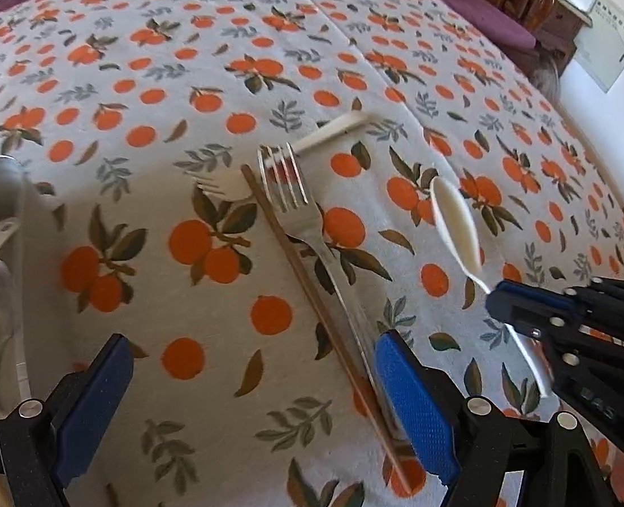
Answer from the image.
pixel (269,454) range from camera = 14.3 cm.
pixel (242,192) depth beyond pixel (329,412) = 4.4 cm.
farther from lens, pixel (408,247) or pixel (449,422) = Pixel (408,247).
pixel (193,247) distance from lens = 18.1 cm.
